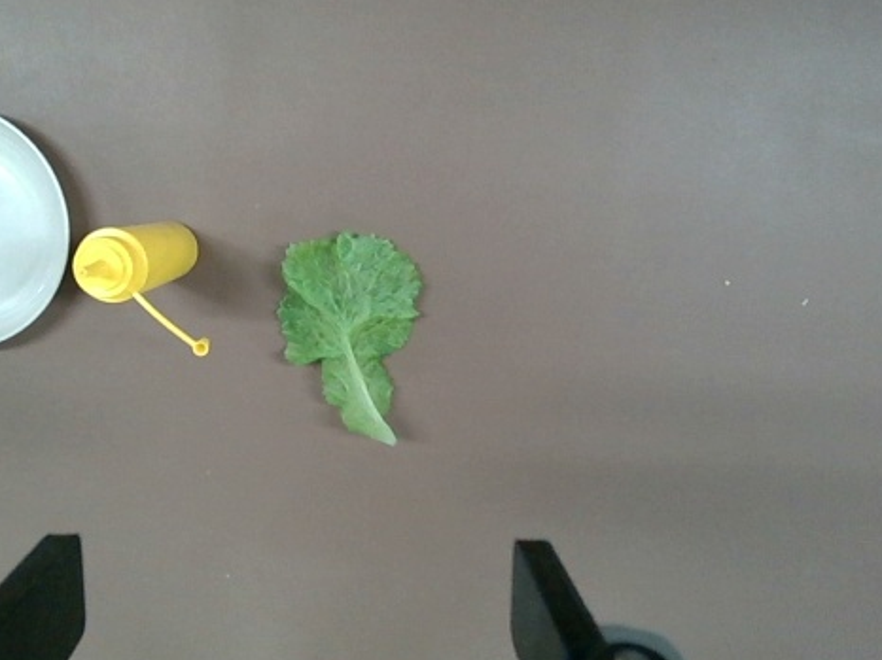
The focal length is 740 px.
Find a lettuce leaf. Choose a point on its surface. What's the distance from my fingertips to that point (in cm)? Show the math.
Where the fingertips would meet: at (304, 557), depth ≈ 16.4 cm
Lettuce leaf: at (345, 311), depth ≈ 58.7 cm
Forward = object depth − fingertip depth = 58.7 − 16.4 = 42.3 cm
Right of the fingertips ≈ 0.5 cm
Down from the fingertips ≈ -4.4 cm
Distance = √(forward² + right² + down²) = √(42.3² + 0.5² + (-4.4)²) = 42.5 cm
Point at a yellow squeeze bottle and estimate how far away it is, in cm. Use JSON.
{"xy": [118, 263], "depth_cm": 46.3}
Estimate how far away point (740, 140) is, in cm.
57.3
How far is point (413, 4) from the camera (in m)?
0.567
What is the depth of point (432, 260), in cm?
59.8
